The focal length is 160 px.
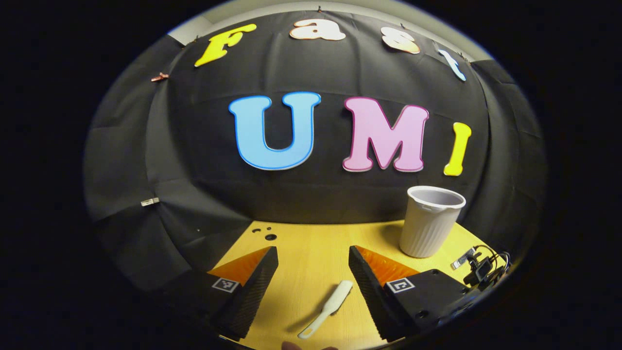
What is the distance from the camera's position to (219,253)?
501 millimetres

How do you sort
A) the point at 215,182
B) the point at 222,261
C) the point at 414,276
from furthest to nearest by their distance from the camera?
1. the point at 215,182
2. the point at 222,261
3. the point at 414,276

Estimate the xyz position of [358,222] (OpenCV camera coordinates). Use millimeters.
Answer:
(212, 220, 643)

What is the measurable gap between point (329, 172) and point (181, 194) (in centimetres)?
62.4

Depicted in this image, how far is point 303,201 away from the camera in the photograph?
59.9 cm

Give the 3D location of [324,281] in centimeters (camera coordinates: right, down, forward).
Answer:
(4.0, 33.9, 36.0)

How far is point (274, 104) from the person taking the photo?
0.452 meters

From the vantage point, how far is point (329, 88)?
0.433m

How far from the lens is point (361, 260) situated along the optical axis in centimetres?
11.0

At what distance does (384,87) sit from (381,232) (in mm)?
656

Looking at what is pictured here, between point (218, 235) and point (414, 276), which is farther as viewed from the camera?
point (218, 235)

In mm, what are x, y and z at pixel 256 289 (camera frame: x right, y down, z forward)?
(-38, 89, 78)

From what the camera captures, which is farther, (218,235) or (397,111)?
(218,235)

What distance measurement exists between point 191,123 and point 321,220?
2.389 ft

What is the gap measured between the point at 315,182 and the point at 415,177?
1.377 ft

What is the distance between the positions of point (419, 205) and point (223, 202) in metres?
0.731

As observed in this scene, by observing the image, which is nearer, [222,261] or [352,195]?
[222,261]

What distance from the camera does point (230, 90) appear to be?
1.393ft

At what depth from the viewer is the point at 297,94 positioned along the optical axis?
435mm

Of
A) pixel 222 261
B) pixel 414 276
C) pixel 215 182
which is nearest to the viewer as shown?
pixel 414 276

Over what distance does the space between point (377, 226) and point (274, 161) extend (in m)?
0.543

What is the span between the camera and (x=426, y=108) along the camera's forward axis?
16.77 inches

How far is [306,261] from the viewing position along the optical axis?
45.1 cm
